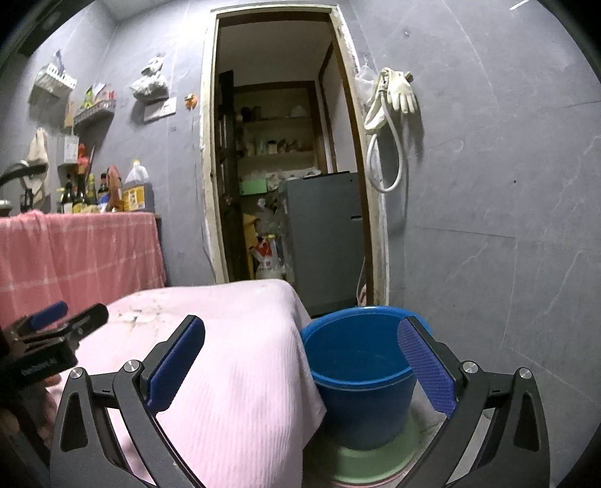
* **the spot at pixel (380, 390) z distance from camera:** 287 millimeters
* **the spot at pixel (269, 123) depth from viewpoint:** 2077 millimeters
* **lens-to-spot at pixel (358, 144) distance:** 1001 millimeters
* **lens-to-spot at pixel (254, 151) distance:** 2086 millimeters
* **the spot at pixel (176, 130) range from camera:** 817 millimeters
